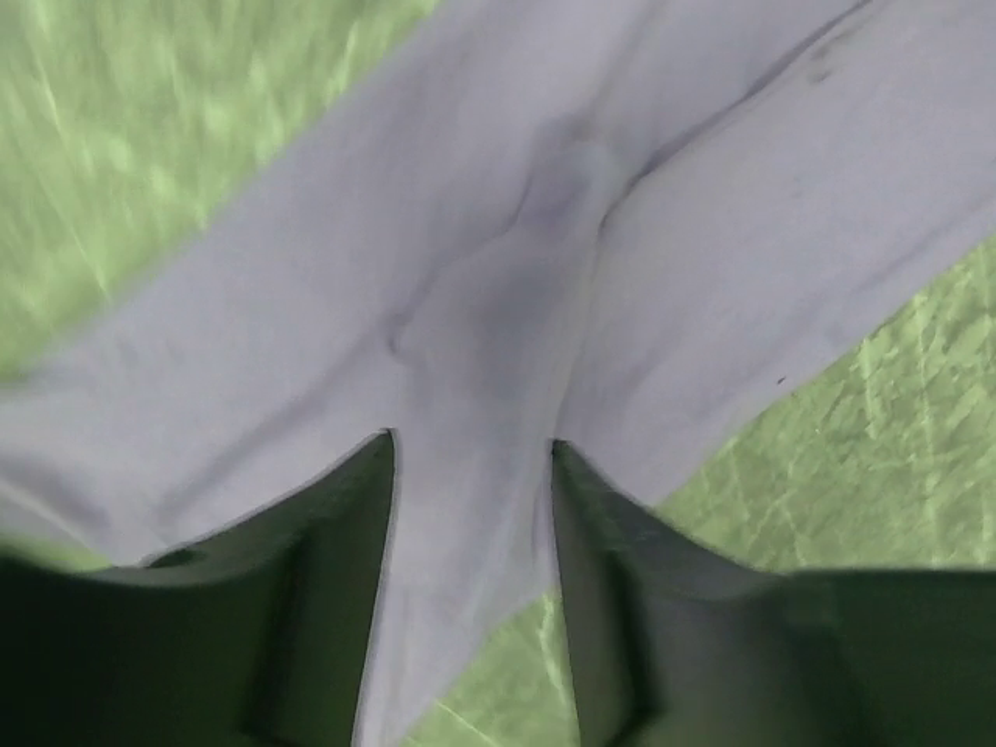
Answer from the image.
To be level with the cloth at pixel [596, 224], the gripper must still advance 130 mm.
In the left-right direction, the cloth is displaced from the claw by 46 mm to the right.
